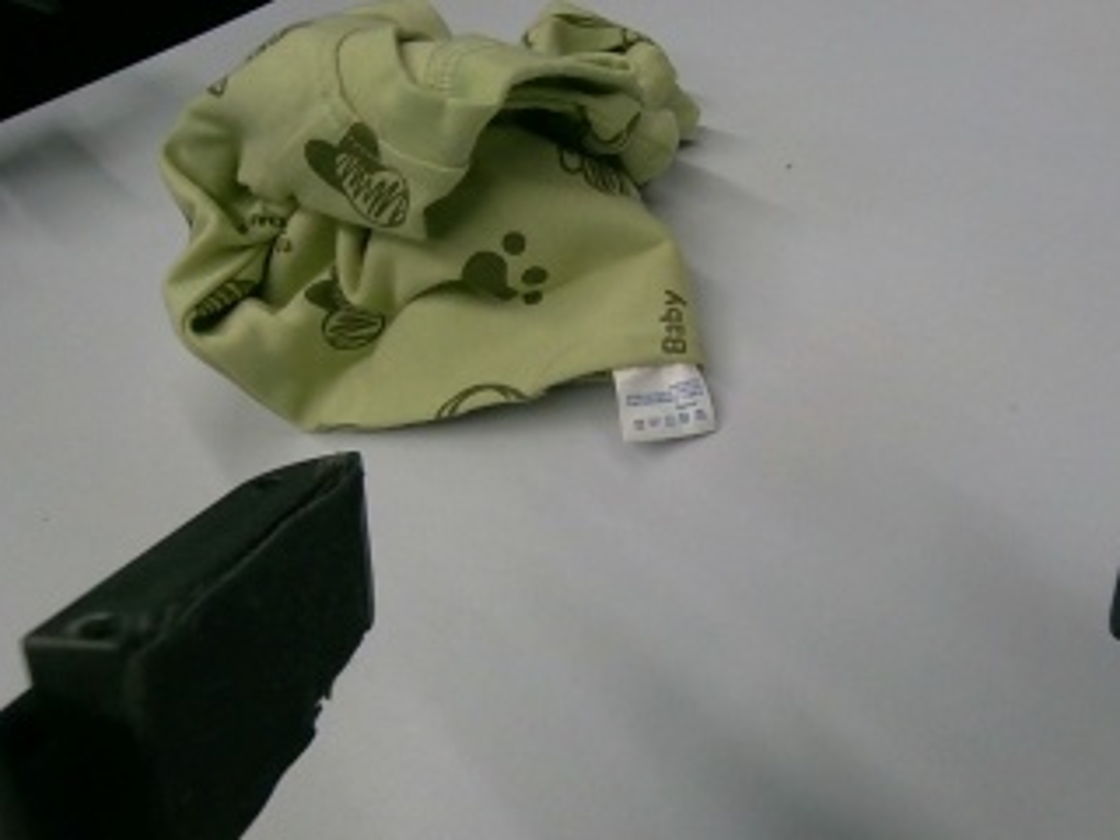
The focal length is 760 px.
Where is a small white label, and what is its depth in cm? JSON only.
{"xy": [659, 400], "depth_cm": 20.2}
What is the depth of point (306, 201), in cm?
21.5
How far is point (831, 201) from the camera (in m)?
0.259
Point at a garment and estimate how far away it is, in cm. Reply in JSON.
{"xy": [432, 229], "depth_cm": 21.4}
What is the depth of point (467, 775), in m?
0.156
